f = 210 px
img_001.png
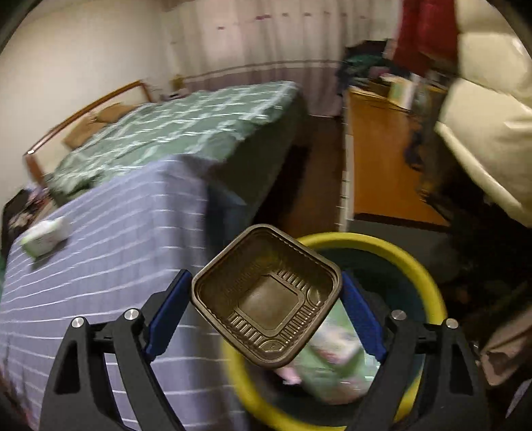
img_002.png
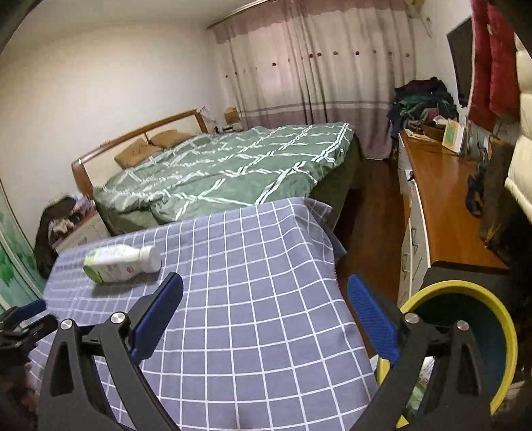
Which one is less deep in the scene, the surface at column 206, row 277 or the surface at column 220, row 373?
The surface at column 220, row 373
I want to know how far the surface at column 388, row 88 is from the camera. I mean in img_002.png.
About 186.3 cm
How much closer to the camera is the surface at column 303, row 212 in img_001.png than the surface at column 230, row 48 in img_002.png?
113.0 cm
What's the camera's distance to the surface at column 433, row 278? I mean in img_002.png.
About 39.0 cm
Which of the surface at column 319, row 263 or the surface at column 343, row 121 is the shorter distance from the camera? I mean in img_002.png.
The surface at column 319, row 263
